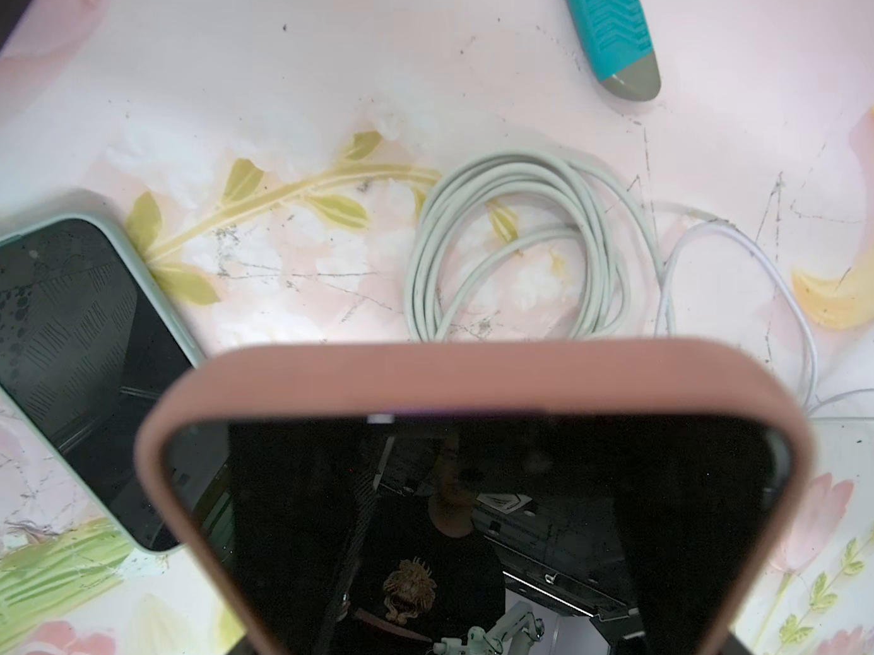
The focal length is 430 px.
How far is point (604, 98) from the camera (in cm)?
23.3
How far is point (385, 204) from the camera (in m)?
0.215
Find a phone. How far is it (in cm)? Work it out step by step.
Location: (50, 303)
Edge pixels: (30, 425), (171, 306)
Span in the image = sqrt((171 - 30)**2 + (425 - 306)**2) = 185 px
Actual span ~ 7.9 cm
Distance = focal length * actual span / span in the image = 430 * 7.9 / 185 = 18.4 cm
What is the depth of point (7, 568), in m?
0.211
